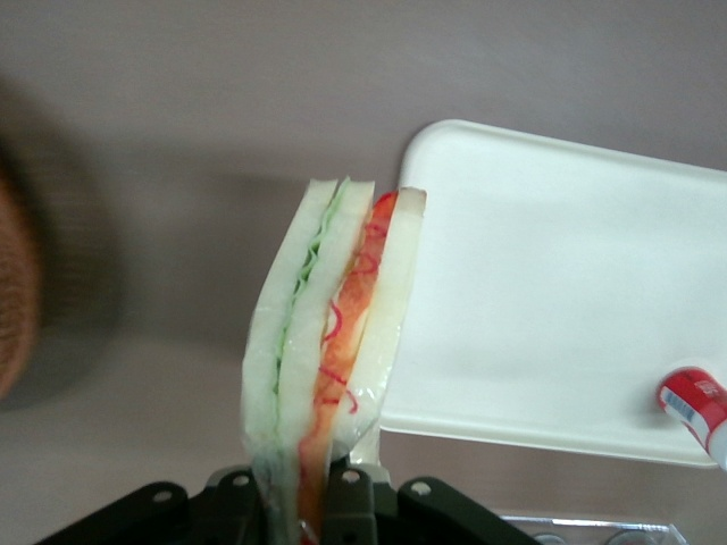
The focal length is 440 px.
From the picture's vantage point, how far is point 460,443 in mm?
413

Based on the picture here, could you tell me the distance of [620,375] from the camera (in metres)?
0.39

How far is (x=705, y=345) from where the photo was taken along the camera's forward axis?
1.254ft

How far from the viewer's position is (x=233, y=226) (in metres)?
0.33

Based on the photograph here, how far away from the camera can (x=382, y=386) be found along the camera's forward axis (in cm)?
12.3

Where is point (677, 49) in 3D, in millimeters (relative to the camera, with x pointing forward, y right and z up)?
(301, 213, 157)

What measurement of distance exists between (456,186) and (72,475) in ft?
1.42

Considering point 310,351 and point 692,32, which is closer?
point 310,351

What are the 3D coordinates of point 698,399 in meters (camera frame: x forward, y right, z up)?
(0.363, 0.275, -0.101)

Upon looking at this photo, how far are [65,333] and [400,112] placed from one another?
12.54 inches

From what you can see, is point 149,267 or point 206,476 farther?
point 206,476

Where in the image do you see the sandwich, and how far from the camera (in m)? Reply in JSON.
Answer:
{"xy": [329, 341], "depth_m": 0.125}

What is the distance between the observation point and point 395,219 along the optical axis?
156 millimetres

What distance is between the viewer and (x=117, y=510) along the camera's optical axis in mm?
100

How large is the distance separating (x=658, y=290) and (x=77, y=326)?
0.48m

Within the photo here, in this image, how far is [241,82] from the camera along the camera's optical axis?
298 mm

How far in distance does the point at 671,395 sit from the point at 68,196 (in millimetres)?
515

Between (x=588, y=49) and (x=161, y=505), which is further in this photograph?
(x=588, y=49)
